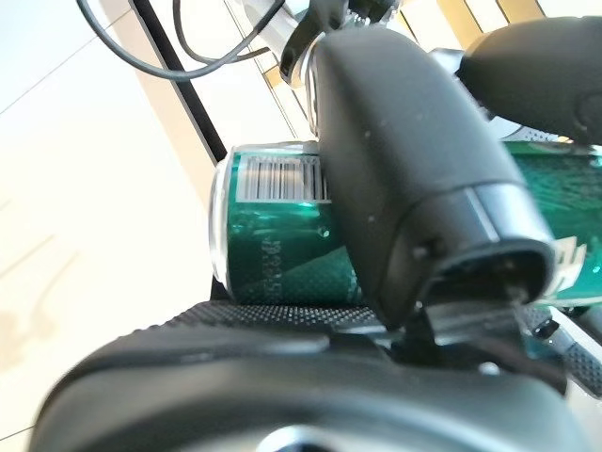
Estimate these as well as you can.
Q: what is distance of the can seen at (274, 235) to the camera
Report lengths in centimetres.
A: About 7.2 centimetres
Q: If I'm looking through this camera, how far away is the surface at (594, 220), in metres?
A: About 0.072 metres
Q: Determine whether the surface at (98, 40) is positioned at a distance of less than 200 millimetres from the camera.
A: No
